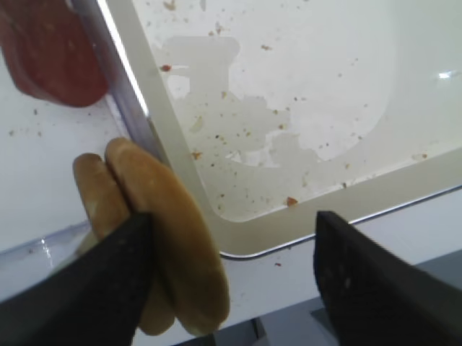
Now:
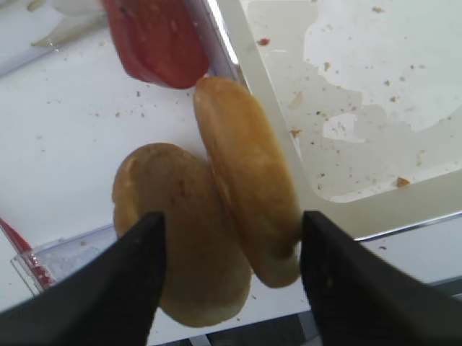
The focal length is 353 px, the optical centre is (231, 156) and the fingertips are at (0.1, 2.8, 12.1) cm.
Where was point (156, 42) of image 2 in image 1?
[50, 60]
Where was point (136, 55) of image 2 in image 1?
[25, 71]
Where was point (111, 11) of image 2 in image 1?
[1, 27]
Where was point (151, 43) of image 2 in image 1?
[42, 60]
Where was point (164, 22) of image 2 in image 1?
[60, 41]
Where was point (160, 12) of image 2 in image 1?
[56, 32]
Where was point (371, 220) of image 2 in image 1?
[263, 237]
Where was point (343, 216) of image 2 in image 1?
[239, 234]
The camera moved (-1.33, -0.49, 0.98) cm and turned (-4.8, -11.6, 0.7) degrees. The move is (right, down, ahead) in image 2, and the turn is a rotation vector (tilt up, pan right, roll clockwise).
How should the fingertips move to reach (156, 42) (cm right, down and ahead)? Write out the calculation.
Same point in image 1: (50, 60)
Lens distortion: small
Without the rotation = (50, 60) rotated by (4.8, 11.6, -0.7) degrees = (128, 38)
Parallax in x = 128 - 156 = -28 px
Pixels from centre = 128 - 231 = -103 px
Depth = (focal length × move right - pixels from centre × move ahead) / parallax = (353 × (-1.33) - (-103) × 0.98) / (-28) = (-469.49 - (-100.94)) / (-28) = -368.55 / (-28) = 13.2 cm
Right of the camera = (x - centre x) × depth / focal length = (156 - 231) × 13.2 / 353 = -2.8 cm
Down from the camera = (y - centre y) × depth / focal length = (42 - 156) × 13.2 / 353 = -4.3 cm
Offset = (right, down, depth) - fingertips = (-2.8, -4.3, 13.2) - (0.1, 2.8, 12.1) = (-2.9, -7.1, 1.1) cm
If I closed now, would that point be between the fingertips? no
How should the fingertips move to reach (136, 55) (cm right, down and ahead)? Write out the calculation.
Same point in image 1: (25, 71)
Lens distortion: small, but the shift is too small to rely on once the turn is undone
Depth by eye ≈ 13.3 cm
Right of the camera = (x - centre x) × depth / focal length = (136 - 231) × 13.3 / 353 = -3.6 cm
Down from the camera = (y - centre y) × depth / focal length = (55 - 156) × 13.3 / 353 = -3.8 cm
Offset = (right, down, depth) - fingertips = (-3.6, -3.8, 13.3) - (0.1, 2.8, 12.1) = (-3.7, -6.6, 1.2) cm
If I closed now, would that point be between the fingertips? no
